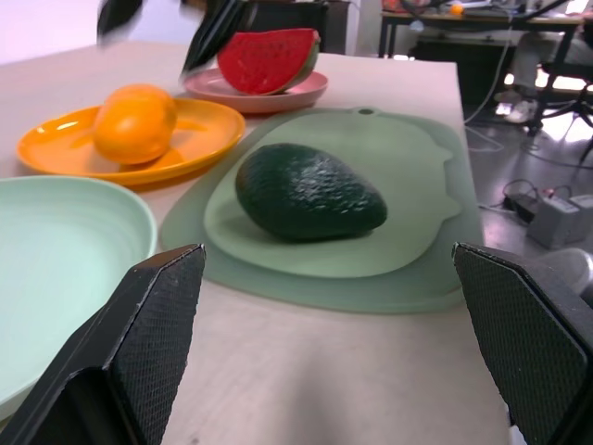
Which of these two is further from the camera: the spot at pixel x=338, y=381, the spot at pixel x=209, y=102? the spot at pixel x=209, y=102
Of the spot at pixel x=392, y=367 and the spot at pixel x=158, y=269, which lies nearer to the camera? the spot at pixel x=158, y=269
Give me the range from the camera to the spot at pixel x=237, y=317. 178 mm
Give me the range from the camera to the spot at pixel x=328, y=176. 211 mm
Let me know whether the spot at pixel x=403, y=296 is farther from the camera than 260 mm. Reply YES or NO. NO
